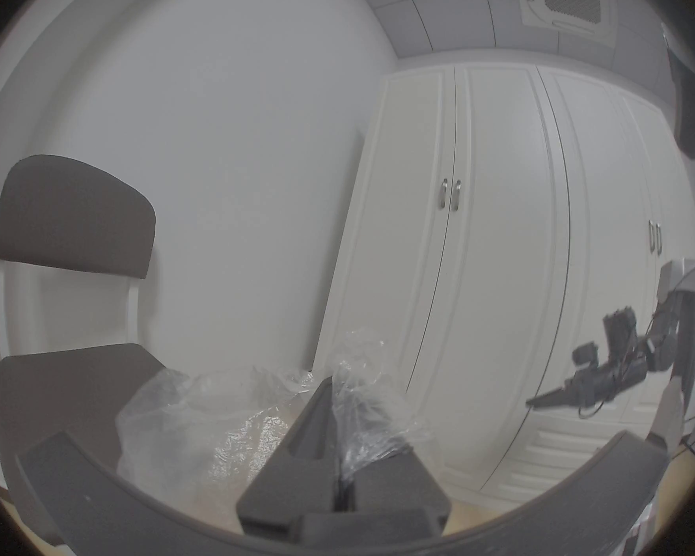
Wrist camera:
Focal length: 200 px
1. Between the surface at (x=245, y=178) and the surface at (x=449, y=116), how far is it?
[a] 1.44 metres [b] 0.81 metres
[b] 0.81 metres
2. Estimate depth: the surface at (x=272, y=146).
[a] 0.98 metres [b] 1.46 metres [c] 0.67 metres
[c] 0.67 metres
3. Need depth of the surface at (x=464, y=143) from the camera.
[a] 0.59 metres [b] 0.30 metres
[a] 0.59 metres
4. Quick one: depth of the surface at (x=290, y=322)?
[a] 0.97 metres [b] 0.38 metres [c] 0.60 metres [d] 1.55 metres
[a] 0.97 metres
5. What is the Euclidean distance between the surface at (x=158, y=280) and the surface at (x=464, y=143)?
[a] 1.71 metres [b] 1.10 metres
[b] 1.10 metres
